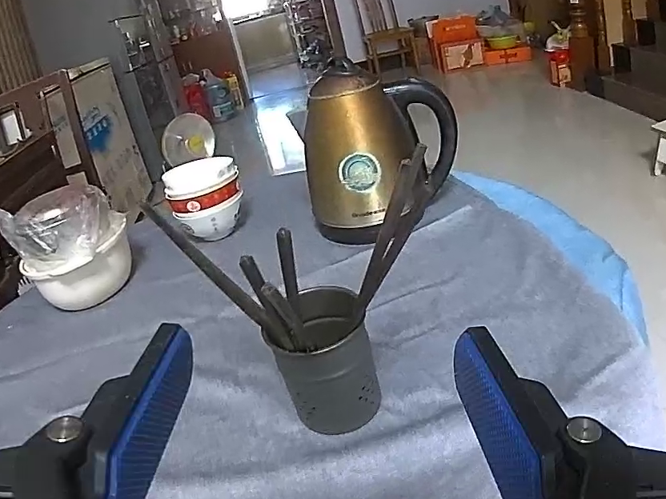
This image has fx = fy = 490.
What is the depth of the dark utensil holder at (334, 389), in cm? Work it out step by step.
Physical size ~ 7.0 cm
Edges: (279, 373), (370, 348)
Size in the image = sqrt((370 - 279)**2 + (373 - 348)**2) = 94 px
Depth = focal length * physical size / size in the image = 490 * 7.0 / 94 = 36.5 cm
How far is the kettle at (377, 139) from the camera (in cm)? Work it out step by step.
Physical size ~ 21.4 cm
Edges: (351, 243), (392, 82)
Size in the image = sqrt((392 - 351)**2 + (243 - 82)**2) = 166 px
Depth = focal length * physical size / size in the image = 490 * 21.4 / 166 = 63.2 cm
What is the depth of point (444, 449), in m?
0.330
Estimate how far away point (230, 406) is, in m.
0.425
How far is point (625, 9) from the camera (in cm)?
260.7
